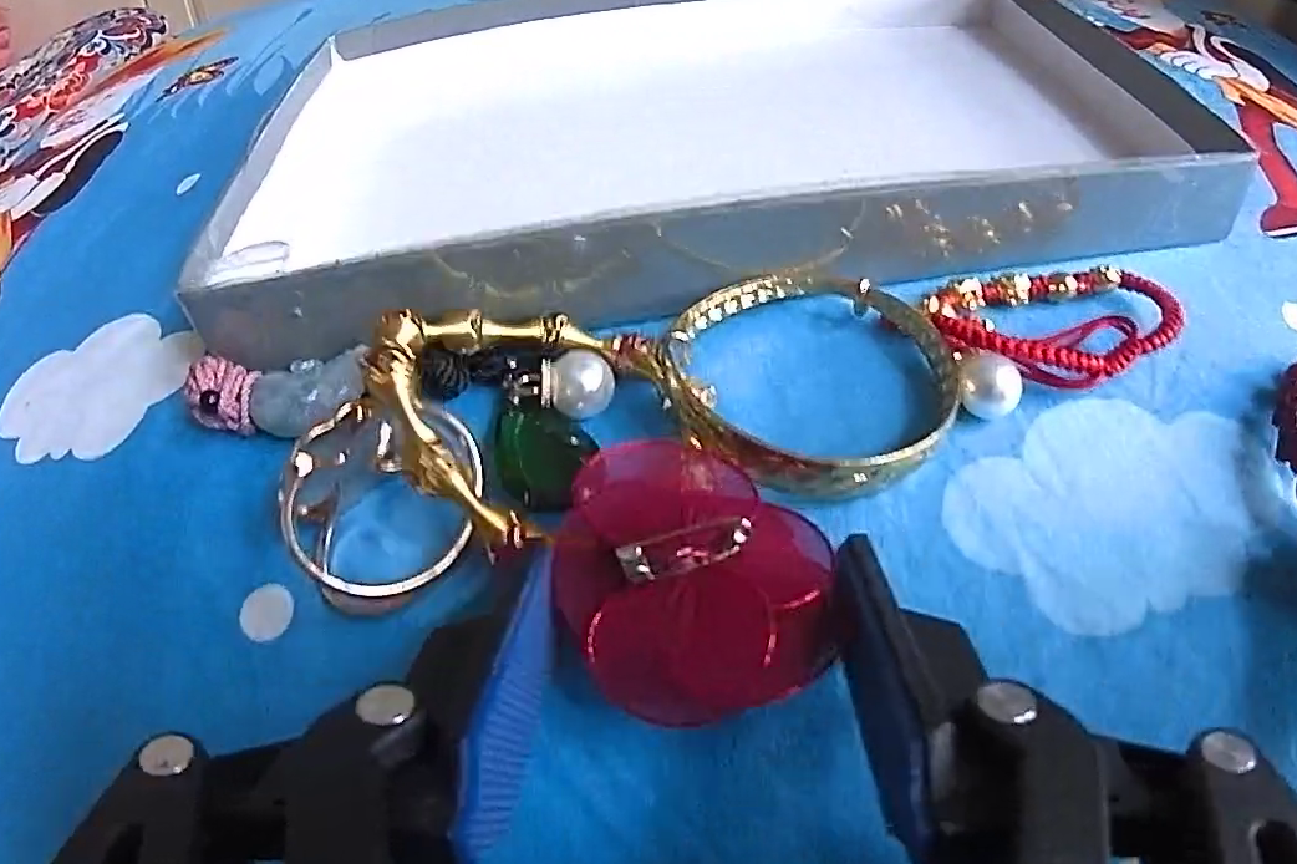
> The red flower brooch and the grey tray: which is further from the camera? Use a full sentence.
Out of the red flower brooch and the grey tray, the one further from the camera is the grey tray.
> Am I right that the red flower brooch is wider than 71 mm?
Nope
